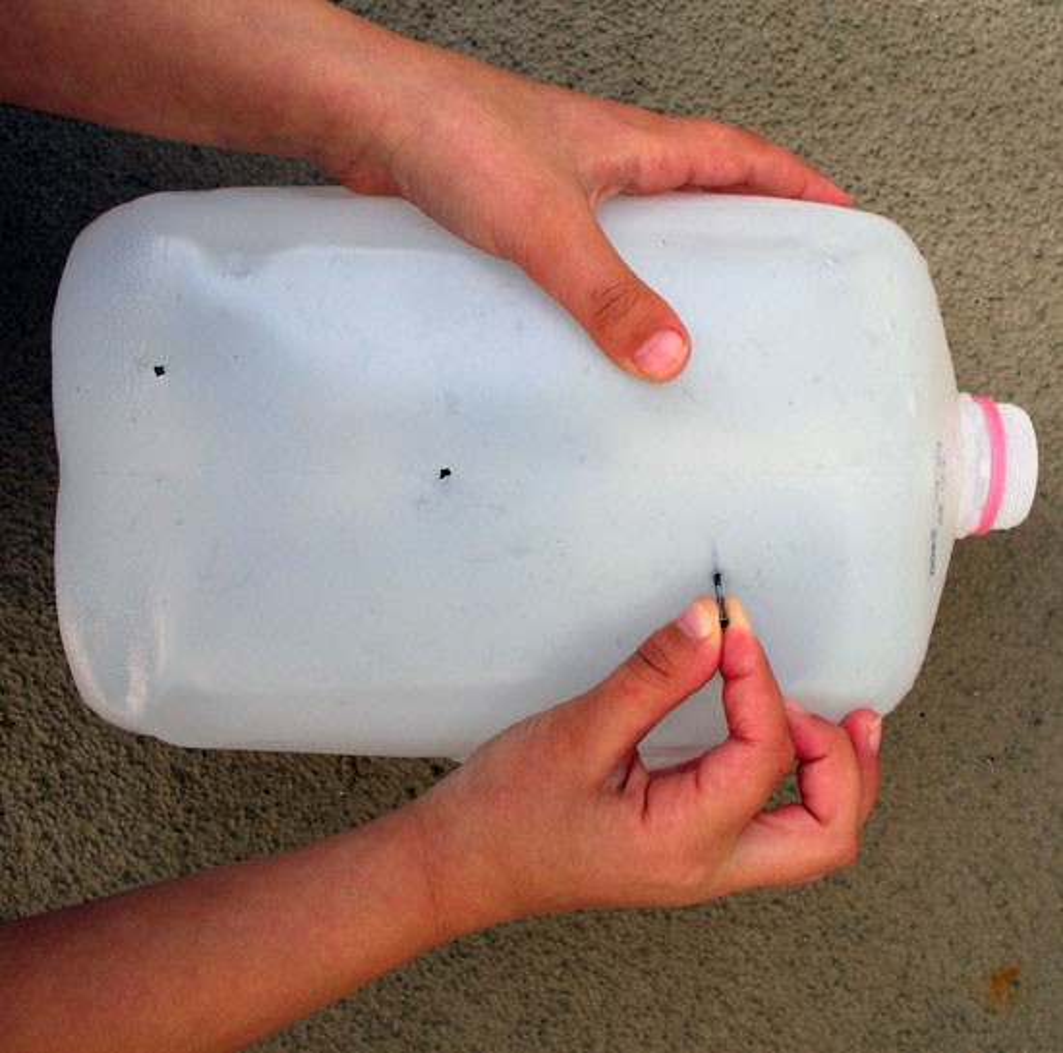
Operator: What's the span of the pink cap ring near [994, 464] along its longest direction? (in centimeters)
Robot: 4 cm.
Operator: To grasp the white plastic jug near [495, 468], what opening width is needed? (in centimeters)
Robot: 12 cm.
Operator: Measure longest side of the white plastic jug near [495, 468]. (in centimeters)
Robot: 26 cm.
